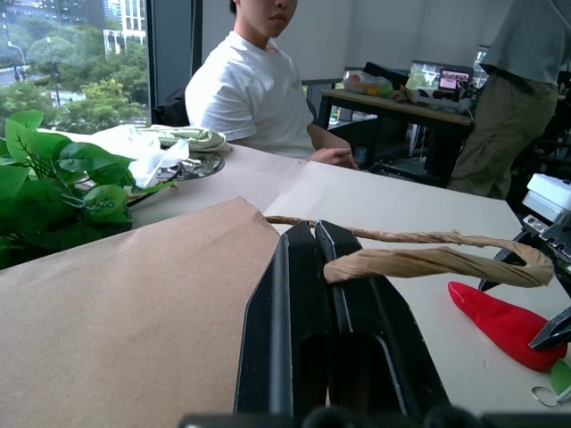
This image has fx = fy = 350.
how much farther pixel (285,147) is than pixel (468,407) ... 71.5 cm
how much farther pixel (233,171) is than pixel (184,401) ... 48.8 cm
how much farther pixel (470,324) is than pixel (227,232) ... 9.9 cm
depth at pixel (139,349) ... 15.9 cm
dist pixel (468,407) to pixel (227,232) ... 21.0 cm
